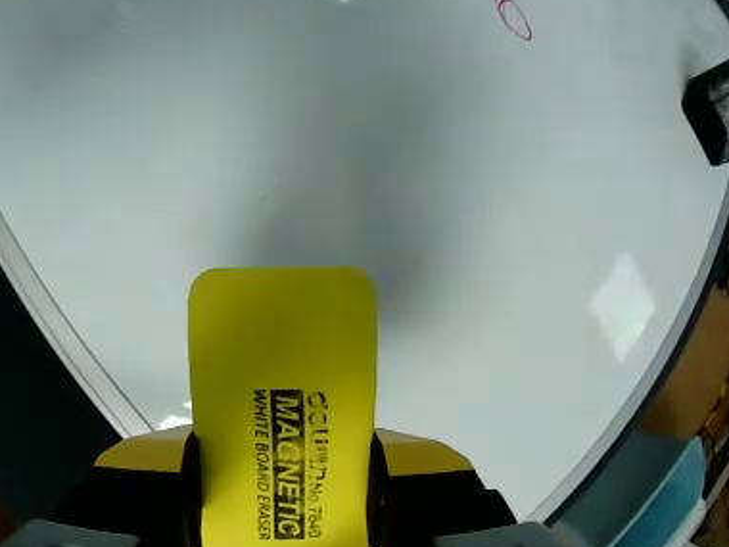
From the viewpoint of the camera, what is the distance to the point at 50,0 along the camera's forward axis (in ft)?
0.535

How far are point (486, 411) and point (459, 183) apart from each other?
0.125m

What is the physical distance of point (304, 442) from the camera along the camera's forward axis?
0.090 m

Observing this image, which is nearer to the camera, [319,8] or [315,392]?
[315,392]

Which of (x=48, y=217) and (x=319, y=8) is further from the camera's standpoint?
(x=319, y=8)

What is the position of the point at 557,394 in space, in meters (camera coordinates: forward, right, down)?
(0.223, 0.122, 0.073)

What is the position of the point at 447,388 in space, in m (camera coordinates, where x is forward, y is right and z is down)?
(0.206, 0.046, 0.060)

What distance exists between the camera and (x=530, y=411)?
21.8 cm

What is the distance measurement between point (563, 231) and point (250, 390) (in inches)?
8.20

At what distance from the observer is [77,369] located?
0.545 feet

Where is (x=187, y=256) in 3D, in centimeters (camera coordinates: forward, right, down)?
(18.1, -8.5, -0.8)

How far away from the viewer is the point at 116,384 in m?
0.171

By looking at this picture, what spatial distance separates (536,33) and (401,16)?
104mm

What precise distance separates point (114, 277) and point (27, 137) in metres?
0.105

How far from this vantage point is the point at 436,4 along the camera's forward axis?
217 millimetres

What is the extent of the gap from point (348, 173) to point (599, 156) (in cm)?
17.9

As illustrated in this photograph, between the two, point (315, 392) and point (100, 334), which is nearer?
point (315, 392)

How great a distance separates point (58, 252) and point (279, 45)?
0.166 metres

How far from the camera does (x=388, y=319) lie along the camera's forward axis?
20.0 cm

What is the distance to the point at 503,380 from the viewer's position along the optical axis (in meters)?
0.214

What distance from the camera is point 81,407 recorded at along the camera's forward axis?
166mm
